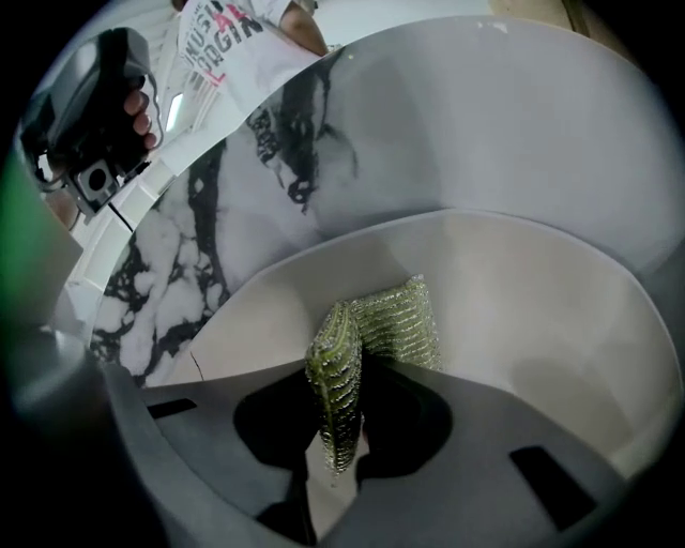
What's the range from the camera to the spot at pixel x=301, y=194 (inches)? No need to be exact. -> 5 inches.
For this image, determine the depth of the spot at pixel x=213, y=242. Answer in inches. No need to be exact. -> 3 inches.
From the camera, how far is the spot at pixel x=308, y=168 (inches)? No need to be exact. -> 4 inches.
distance from camera to the spot at pixel x=387, y=298 (inches)? No need to be exact. -> 4 inches.
How far are the spot at pixel x=387, y=298 and the spot at pixel x=346, y=142 from each other (inches)? No need to be exact. -> 4 inches.
